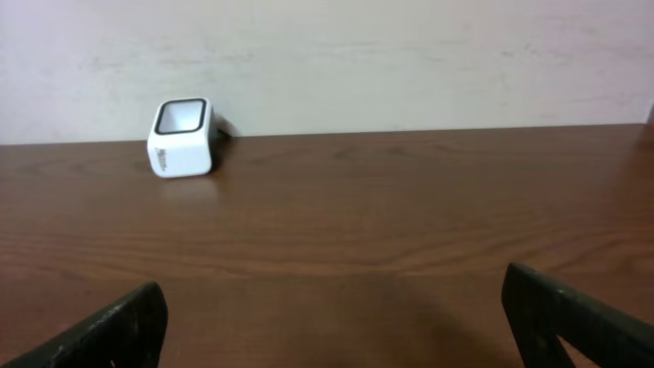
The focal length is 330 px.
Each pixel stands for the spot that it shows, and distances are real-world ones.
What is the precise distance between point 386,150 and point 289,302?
32.9cm

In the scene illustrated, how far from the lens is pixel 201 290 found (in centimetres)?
31.6

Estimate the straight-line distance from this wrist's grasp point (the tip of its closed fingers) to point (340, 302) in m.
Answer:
0.217

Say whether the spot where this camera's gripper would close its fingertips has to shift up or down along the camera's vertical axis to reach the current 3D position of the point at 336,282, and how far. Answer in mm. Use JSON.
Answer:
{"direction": "down", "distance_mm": 61}

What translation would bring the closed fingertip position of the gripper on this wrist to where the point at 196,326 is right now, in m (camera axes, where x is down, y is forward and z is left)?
(0.088, 0.187, 0.109)

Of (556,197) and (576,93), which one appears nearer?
(556,197)

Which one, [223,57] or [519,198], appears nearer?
[519,198]

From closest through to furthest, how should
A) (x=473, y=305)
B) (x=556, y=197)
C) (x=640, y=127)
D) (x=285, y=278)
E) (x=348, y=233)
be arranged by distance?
1. (x=473, y=305)
2. (x=285, y=278)
3. (x=348, y=233)
4. (x=556, y=197)
5. (x=640, y=127)

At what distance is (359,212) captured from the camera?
1.356 ft

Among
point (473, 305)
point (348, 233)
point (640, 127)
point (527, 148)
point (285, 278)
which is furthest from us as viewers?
point (640, 127)

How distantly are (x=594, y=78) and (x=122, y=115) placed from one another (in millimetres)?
829

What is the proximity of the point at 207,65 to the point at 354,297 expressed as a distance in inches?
17.98

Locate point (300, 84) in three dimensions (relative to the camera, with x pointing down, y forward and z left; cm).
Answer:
(-16.9, 57.0, 4.0)

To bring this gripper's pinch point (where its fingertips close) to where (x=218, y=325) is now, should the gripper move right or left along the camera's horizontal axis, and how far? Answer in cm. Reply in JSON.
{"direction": "left", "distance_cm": 9.0}

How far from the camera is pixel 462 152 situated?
53.9 cm

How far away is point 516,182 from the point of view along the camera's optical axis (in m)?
0.457

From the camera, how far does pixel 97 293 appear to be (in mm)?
318

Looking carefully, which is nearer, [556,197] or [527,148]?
[556,197]

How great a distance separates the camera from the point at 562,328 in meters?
0.070

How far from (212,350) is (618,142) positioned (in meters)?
0.680

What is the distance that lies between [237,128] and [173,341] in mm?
418

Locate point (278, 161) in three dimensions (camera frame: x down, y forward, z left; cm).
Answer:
(-3.5, 54.0, 7.4)

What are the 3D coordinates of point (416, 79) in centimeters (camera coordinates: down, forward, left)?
(-17.4, 55.8, -15.6)

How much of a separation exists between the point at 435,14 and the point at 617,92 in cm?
34.6

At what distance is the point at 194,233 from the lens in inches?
15.32

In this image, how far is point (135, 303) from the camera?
79 millimetres

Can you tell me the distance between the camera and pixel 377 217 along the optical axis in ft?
1.317
